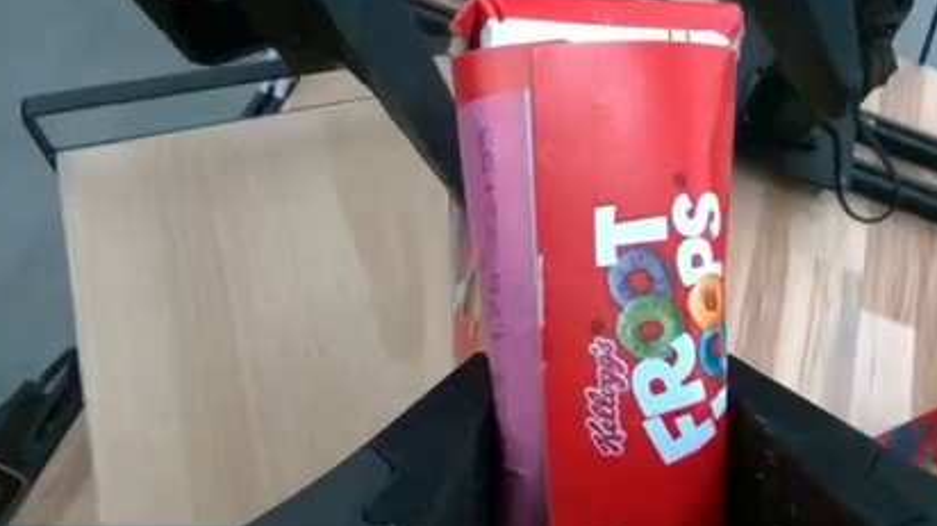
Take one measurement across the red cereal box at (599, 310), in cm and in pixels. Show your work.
True size ≈ 2.7 cm
Endpoints: (483, 310), (724, 312)
Apparent size = √((724 - 483)² + (312 - 310)²) = 241 px
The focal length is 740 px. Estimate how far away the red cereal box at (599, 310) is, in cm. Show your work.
Depth = focal length · true size / apparent size = 740 · 2.7 / 241 = 8.3 cm
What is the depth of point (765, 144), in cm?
57.9
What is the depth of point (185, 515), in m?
0.267
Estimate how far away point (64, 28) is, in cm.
153.3
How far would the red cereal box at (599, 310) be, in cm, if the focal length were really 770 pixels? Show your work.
Depth = focal length · true size / apparent size = 770 · 2.7 / 241 = 8.6 cm
